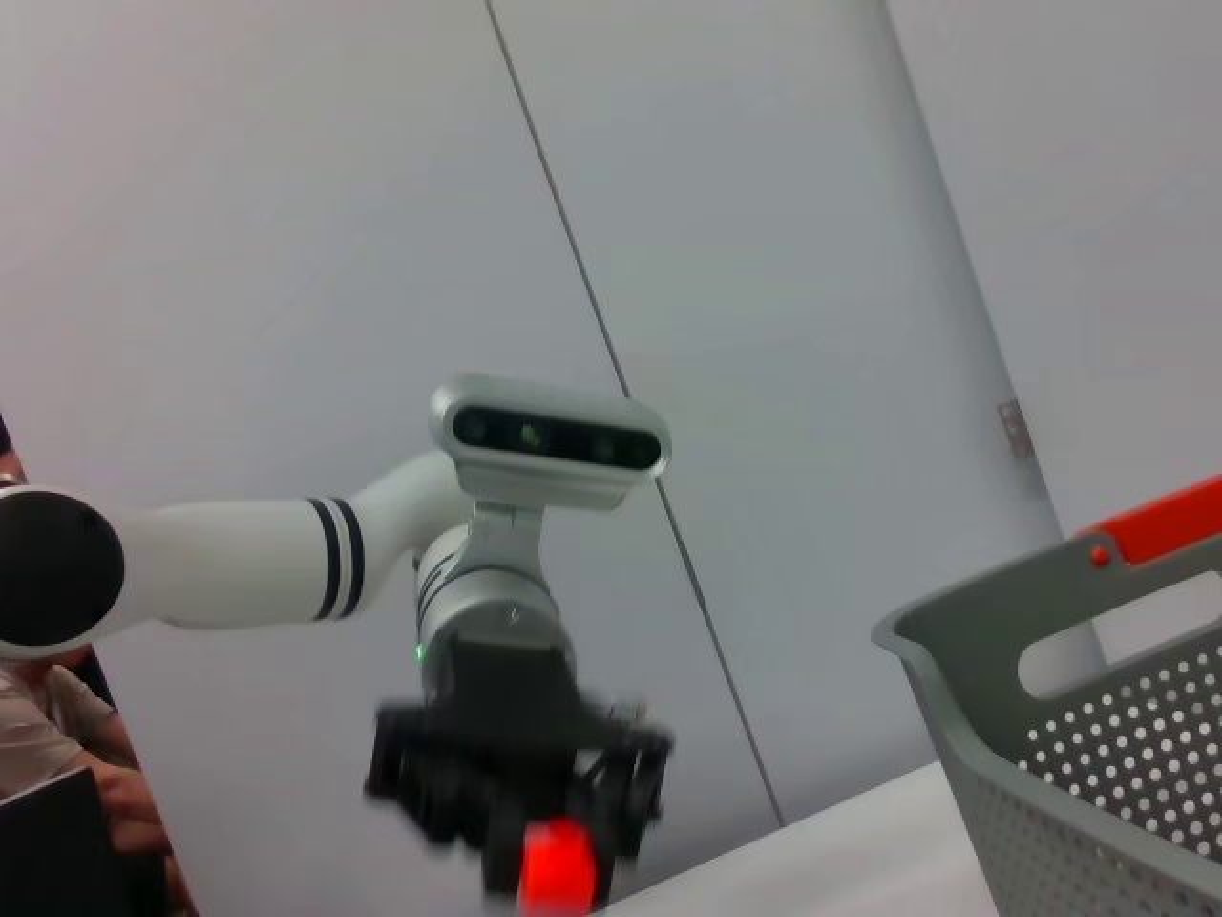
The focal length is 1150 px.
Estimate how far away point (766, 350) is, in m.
0.828
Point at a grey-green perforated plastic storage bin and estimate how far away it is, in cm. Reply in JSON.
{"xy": [1121, 793], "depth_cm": 52.5}
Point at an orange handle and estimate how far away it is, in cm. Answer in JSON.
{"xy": [1186, 516], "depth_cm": 53.6}
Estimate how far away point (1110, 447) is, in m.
0.769
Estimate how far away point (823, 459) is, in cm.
84.0
